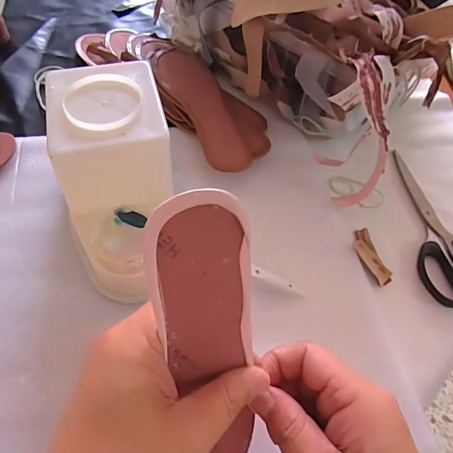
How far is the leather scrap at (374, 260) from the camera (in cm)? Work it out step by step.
Endpoints: (356, 230), (386, 285)
Actual span ~ 6.4 cm
Span in the image = sqrt((386 - 356)**2 + (285 - 230)**2) = 63 px
Focal length ~ 370 px
Depth = focal length * actual span / span in the image = 370 * 6.4 / 63 = 37.6 cm
